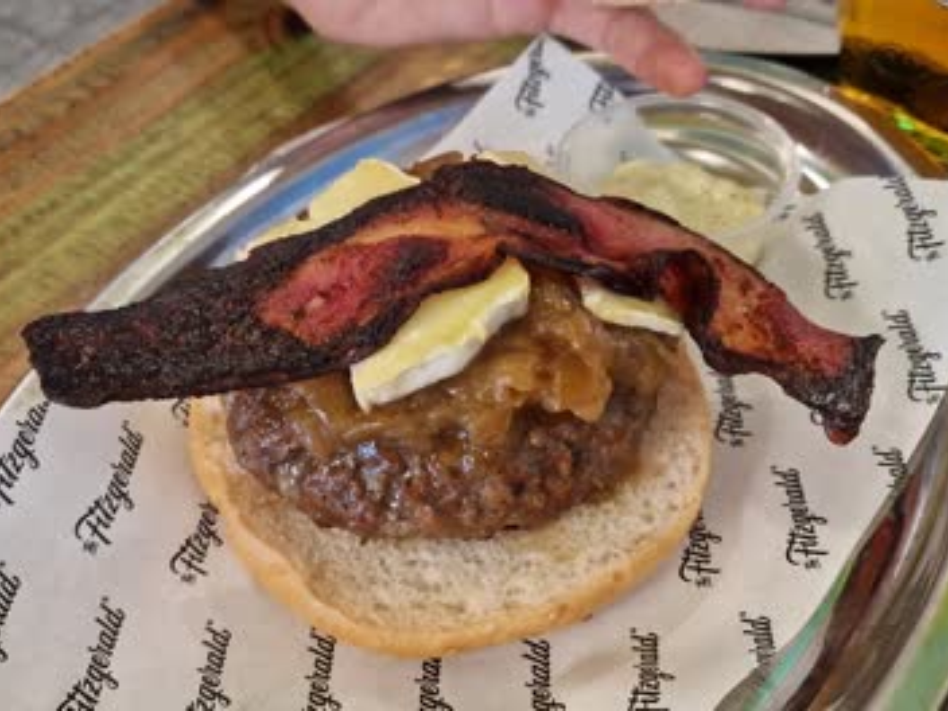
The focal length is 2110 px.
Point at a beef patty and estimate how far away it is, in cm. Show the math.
Pixel: (467, 432)
Opposite edges: (257, 475), (661, 378)
Size in pixels = √((661 - 257)² + (475 - 378)²) = 415 px
Real size ≈ 9.2 cm
Depth = focal length × real size / size in pixels = 2110 × 9.2 / 415 = 46.8 cm
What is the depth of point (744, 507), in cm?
49.5
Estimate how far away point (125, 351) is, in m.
0.47
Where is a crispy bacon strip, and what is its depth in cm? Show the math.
Pixel: (421, 259)
Opposite edges: (25, 332), (873, 340)
Size in pixels = √((873 - 25)² + (340 - 332)²) = 848 px
Real size ≈ 18.8 cm
Depth = focal length × real size / size in pixels = 2110 × 18.8 / 848 = 46.8 cm
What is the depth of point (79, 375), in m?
0.47
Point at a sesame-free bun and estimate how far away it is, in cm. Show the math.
Pixel: (464, 572)
Opposite edges: (249, 566), (696, 513)
Size in pixels = √((696 - 249)² + (566 - 513)²) = 450 px
Real size ≈ 10.2 cm
Depth = focal length × real size / size in pixels = 2110 × 10.2 / 450 = 47.8 cm
